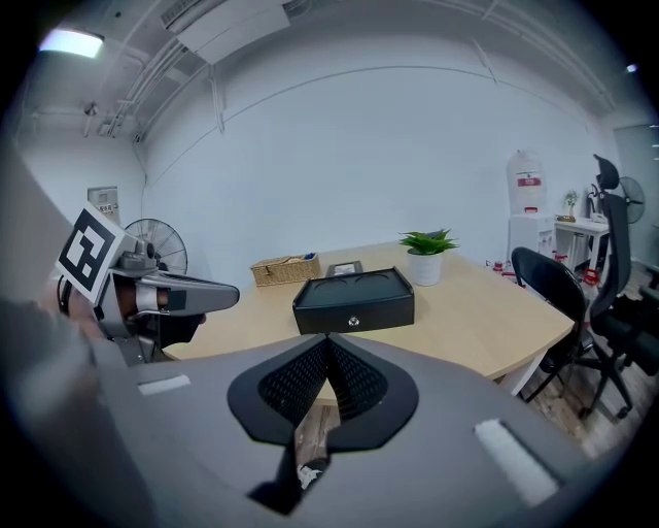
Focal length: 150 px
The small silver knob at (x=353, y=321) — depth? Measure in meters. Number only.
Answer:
0.29
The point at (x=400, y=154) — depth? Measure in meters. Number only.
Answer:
0.90
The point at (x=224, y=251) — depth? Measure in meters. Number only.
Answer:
1.30
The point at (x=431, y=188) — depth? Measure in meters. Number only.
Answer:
0.93
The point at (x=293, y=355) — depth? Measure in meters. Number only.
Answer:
0.07
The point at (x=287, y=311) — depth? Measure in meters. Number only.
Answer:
0.43
